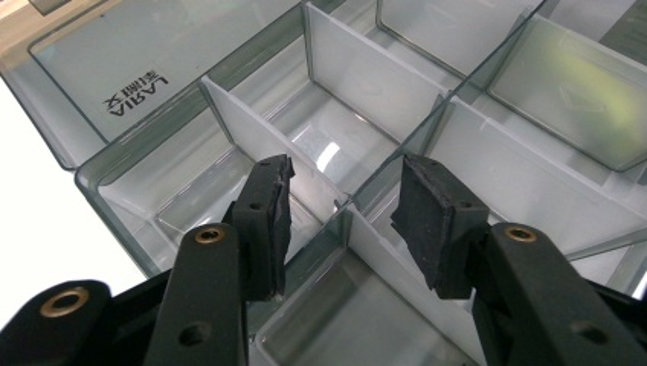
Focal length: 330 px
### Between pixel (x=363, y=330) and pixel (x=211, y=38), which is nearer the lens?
pixel (x=363, y=330)

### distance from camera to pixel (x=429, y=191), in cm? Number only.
7

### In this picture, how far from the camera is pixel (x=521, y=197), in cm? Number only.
11

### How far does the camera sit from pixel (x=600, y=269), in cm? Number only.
12

